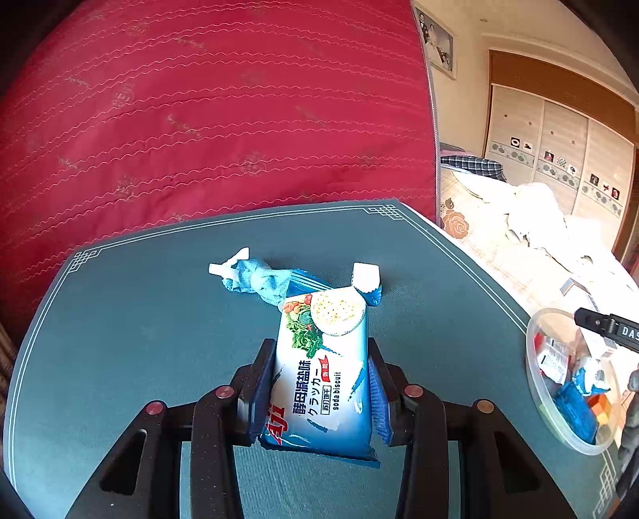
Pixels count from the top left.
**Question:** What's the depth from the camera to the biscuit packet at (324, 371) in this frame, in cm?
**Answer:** 10.1

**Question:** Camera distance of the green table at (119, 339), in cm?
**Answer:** 20.8

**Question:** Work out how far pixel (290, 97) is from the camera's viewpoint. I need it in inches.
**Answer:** 19.1

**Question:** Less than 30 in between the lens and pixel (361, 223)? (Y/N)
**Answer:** Y

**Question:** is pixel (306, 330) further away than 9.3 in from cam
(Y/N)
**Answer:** N

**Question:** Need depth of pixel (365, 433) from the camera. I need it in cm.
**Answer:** 8.4

